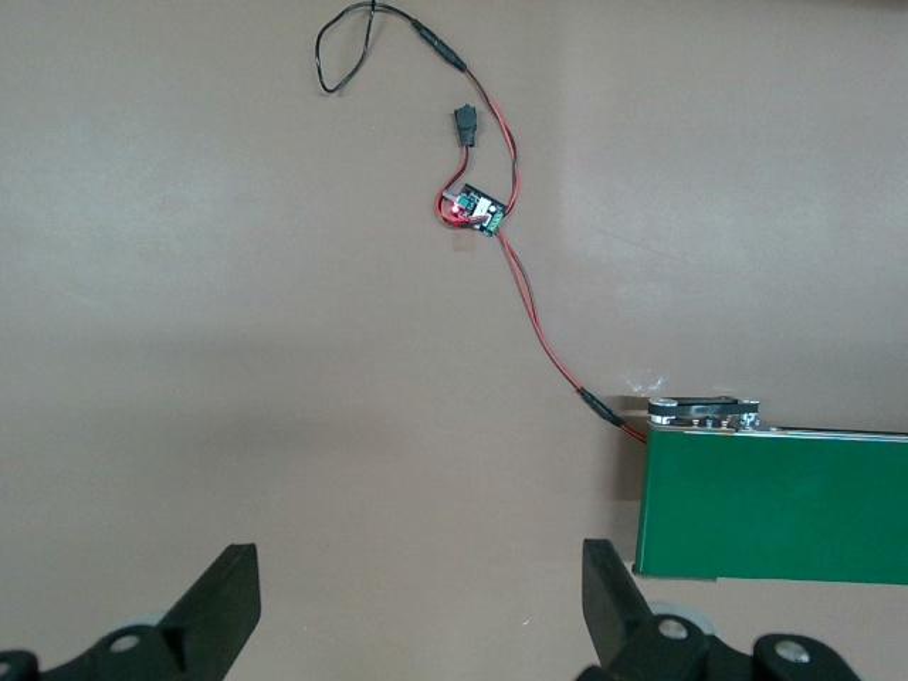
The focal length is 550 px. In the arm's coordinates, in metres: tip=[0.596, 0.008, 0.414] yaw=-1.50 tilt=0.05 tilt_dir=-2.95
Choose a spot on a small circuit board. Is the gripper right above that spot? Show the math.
Small circuit board: pixel (477, 212)
Where the gripper would land: (446, 349)
Error right in the picture ≈ 0.034 m
Error up in the picture ≈ 0.141 m
Picture right, in the arm's axes = (cos(yaw), sin(yaw)) = (cos(-1.50), sin(-1.50)) = (0.071, -0.997)
Picture up, in the arm's axes = (-sin(yaw), cos(yaw)) = (0.997, 0.071)
Move = error right × picture right + error up × picture up = 0.034 × (0.071, -0.997) + 0.141 × (0.997, 0.071) = (0.143, -0.024) m
New position = tip + move = (0.596, 0.008) + (0.143, -0.024) = (0.739, -0.016) m
Distance to move = √(0.143² + (-0.024)²) = 0.145 m
Lined up (within 0.02 m)? 0.145 ≥ 0.02, so no
